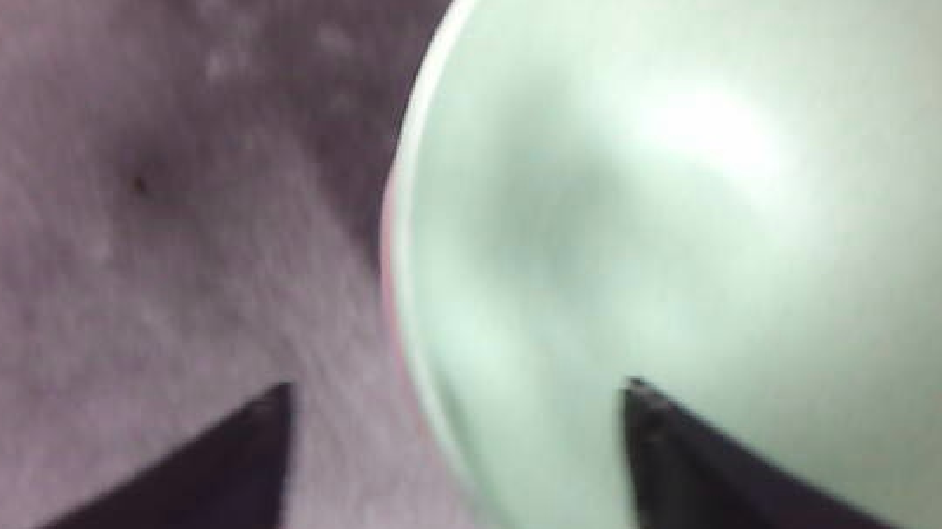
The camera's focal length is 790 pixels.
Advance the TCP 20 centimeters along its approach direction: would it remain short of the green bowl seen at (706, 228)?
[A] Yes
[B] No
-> [B] No
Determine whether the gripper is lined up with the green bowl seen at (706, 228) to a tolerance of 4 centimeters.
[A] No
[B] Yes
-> [A] No
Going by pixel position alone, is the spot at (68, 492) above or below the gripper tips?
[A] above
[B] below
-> [B] below
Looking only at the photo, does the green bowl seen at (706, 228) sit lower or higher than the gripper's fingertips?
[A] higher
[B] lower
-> [A] higher
